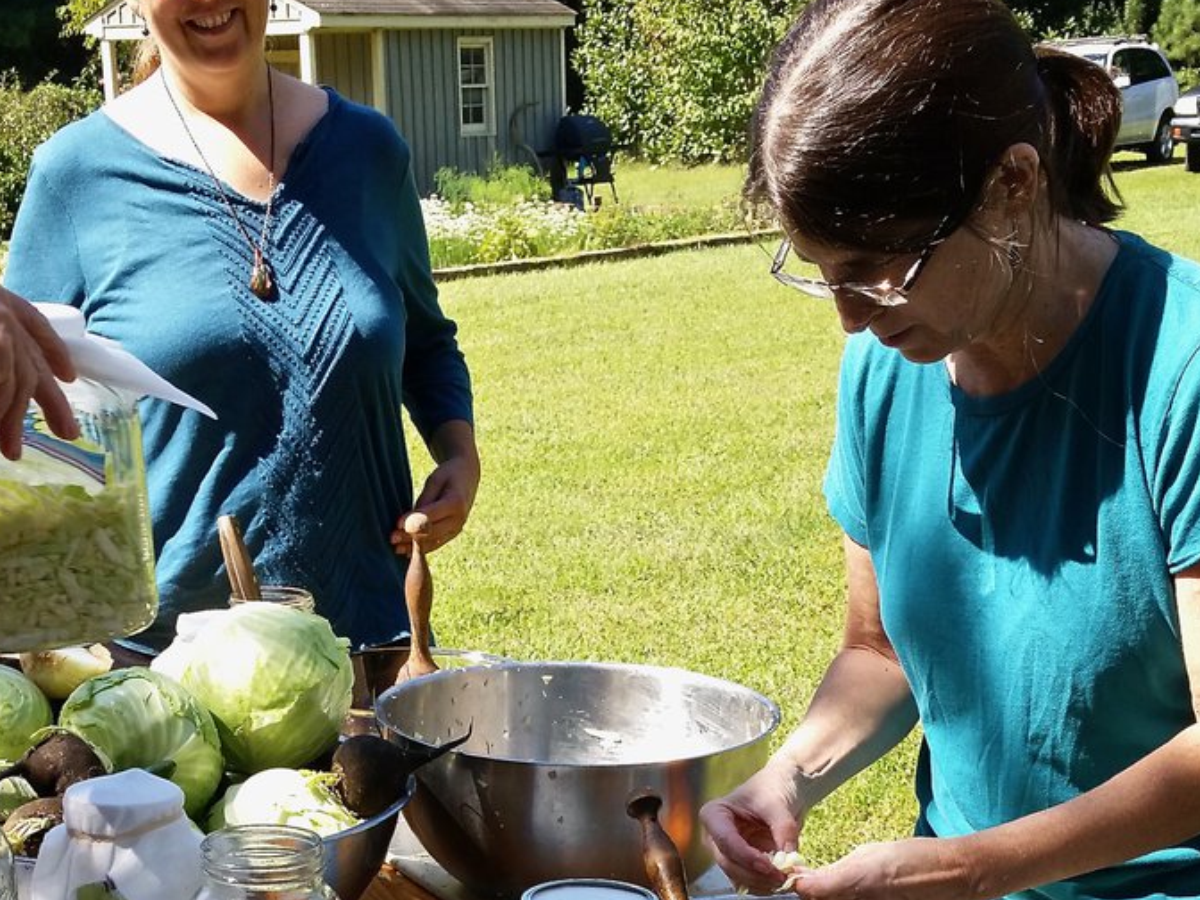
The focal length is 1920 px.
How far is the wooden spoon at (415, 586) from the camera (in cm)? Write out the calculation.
Edges: (422, 513), (417, 677)
Actual size parallel to the image plane ≈ 24.9 cm
Size in pixels = √((422 − 417)² + (677 − 513)²) = 164 px
Depth = focal length × actual size ÷ size in pixels = 1920 × 24.9 ÷ 164 = 291.5 cm
